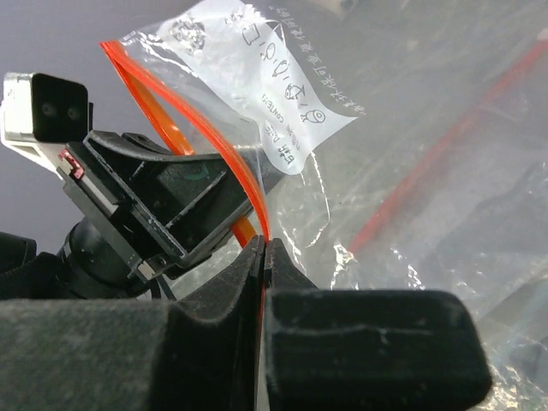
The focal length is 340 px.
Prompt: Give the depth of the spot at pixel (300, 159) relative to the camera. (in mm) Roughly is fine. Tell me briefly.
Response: About 186mm.

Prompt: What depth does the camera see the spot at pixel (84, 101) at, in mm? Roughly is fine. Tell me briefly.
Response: It's roughly 228mm from the lens.

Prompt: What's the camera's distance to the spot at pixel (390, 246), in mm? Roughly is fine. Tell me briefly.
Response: That's 310mm.

